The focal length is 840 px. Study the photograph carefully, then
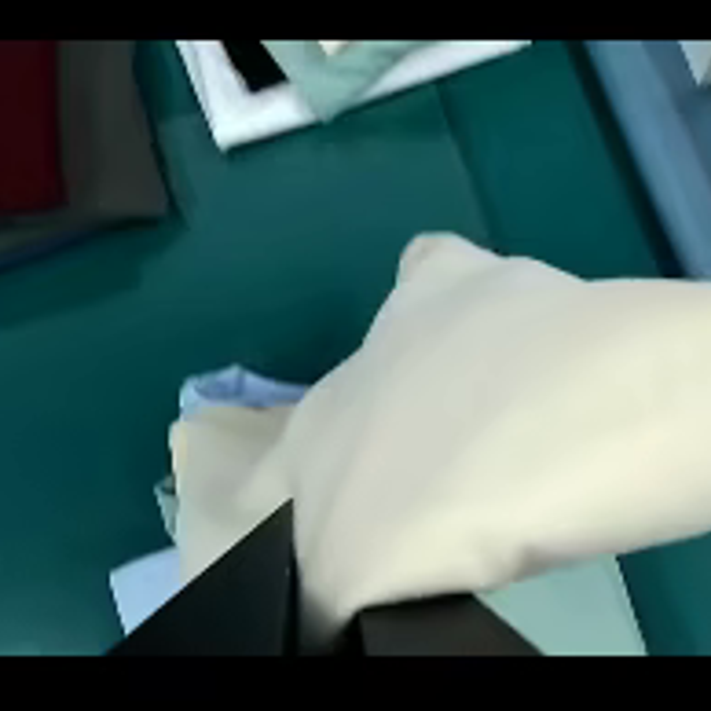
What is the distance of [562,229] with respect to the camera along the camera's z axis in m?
0.510

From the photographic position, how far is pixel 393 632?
0.370ft

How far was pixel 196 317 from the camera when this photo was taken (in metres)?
0.494

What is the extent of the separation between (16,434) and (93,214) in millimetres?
135

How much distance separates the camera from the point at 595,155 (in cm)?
52.5

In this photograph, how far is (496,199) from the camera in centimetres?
51.8

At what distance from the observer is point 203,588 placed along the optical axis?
12.1 cm

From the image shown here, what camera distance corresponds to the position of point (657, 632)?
1.424 feet

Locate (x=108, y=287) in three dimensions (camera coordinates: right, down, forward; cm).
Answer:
(-15.0, -4.2, 50.3)

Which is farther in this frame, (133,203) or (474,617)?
(133,203)

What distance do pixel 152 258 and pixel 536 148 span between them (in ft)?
0.799

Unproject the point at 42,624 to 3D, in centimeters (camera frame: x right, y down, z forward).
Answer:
(-17.0, 14.6, 43.7)

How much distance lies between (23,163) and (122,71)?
0.095 m

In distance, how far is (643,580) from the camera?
1.450 ft

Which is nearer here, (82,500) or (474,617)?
(474,617)

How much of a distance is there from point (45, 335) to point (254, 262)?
0.133 m

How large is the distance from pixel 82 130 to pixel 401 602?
16.86 inches

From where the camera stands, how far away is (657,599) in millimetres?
439

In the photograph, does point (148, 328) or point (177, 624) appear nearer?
point (177, 624)

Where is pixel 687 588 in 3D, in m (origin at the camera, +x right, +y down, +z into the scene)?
(0.168, 0.119, 0.441)

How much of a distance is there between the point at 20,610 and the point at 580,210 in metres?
0.393
